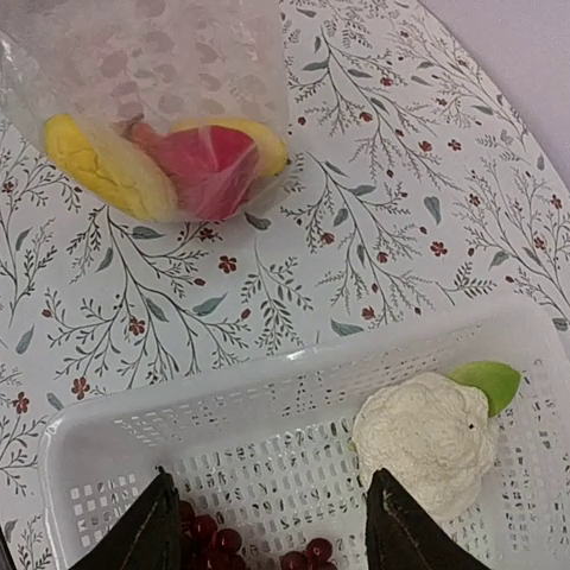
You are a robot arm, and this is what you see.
Bucketing x into two bins where bin 0 is the left half, which does the white cauliflower fall in, column 0 or column 1?
Answer: column 1
Would the white cauliflower have to move leftward in the picture to reach its centre?
Answer: yes
